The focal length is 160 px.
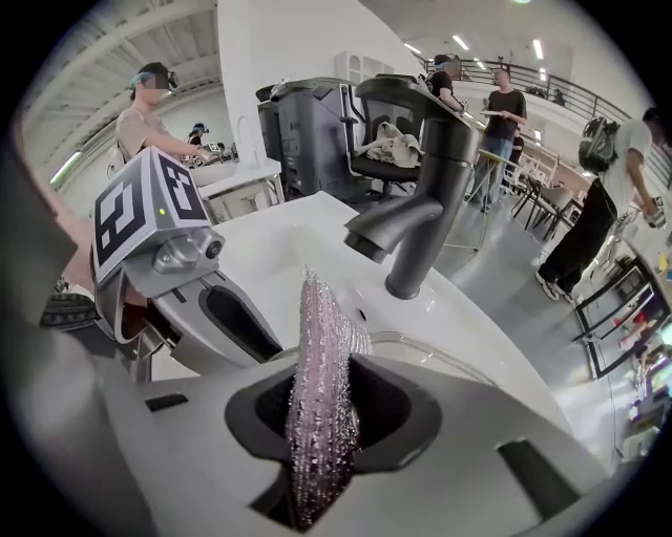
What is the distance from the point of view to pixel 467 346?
0.135 meters

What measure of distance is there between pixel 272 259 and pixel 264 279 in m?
0.042

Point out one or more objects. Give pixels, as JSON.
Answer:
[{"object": "silver mesh scouring cloth", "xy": [318, 357]}]

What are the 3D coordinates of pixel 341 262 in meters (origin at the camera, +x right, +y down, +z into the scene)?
(0.006, -0.014, 0.236)

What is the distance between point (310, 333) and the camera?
0.250 ft

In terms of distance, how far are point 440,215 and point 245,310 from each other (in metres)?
0.192

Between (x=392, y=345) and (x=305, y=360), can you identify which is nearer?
(x=305, y=360)

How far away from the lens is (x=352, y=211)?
0.329 metres

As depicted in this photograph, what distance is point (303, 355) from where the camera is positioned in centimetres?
6.8

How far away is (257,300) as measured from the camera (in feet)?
0.655

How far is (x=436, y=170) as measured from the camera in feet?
0.305

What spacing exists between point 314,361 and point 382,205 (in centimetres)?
8.7

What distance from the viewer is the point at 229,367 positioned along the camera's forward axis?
0.079 meters

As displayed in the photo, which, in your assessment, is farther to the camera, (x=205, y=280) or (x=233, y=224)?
(x=233, y=224)

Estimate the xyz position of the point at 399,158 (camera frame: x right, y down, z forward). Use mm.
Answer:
(399, -739, 861)

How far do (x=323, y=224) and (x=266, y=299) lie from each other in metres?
0.181

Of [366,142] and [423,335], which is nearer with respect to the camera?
[423,335]

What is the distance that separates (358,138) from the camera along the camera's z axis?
1020 millimetres
